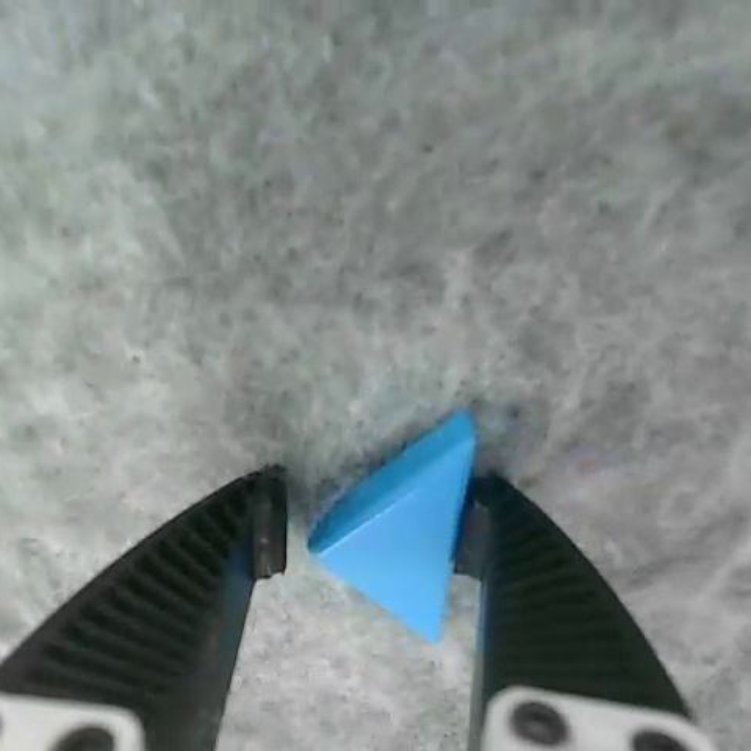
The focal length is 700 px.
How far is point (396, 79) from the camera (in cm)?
8.3
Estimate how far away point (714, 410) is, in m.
0.105
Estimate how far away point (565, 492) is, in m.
0.113
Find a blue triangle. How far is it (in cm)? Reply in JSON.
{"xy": [401, 523], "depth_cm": 11.1}
